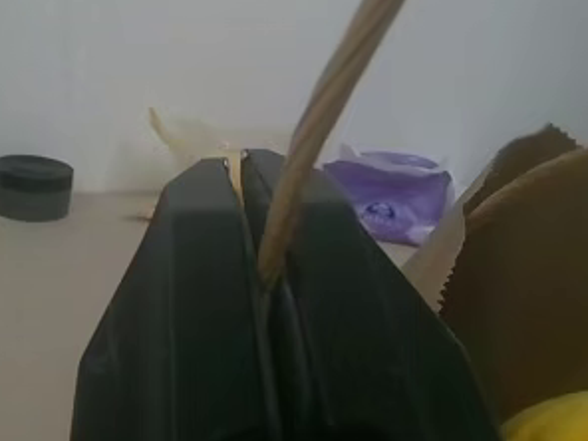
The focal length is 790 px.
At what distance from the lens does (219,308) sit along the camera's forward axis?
0.064 metres

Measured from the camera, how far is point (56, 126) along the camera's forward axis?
0.652m

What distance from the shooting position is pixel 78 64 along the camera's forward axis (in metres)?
0.647

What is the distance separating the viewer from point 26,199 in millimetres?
580

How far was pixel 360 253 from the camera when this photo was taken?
69 millimetres

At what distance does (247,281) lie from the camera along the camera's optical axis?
67 millimetres

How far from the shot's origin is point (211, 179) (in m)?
0.081

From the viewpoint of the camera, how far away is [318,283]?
0.066 m

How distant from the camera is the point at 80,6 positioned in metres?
0.632

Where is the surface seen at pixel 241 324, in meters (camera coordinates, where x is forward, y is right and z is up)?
(0.063, -0.004, -0.008)

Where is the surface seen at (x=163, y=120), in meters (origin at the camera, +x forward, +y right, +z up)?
(0.657, -0.112, 0.086)

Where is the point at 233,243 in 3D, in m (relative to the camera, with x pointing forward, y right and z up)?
(0.070, -0.006, -0.002)
